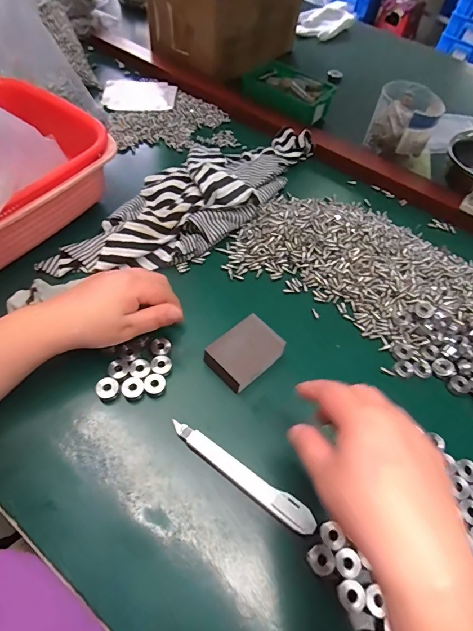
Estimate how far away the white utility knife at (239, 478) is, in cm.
31.6
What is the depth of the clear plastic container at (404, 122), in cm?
60.6
